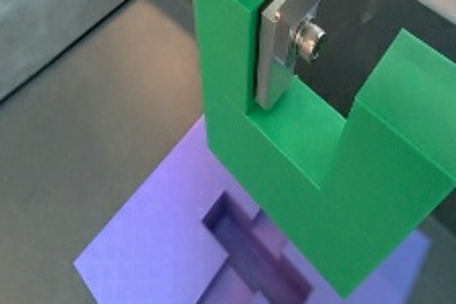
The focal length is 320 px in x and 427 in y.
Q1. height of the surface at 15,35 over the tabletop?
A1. 34 mm.

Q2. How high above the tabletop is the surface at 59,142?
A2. 0 mm.

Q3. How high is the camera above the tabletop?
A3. 336 mm.

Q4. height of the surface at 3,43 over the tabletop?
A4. 35 mm.

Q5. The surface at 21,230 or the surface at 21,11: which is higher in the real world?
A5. The surface at 21,11.

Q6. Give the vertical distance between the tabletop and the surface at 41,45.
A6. 18 mm.

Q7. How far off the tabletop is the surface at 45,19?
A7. 31 mm.

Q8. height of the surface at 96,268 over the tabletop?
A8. 54 mm.

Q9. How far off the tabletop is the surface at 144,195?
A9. 53 mm.

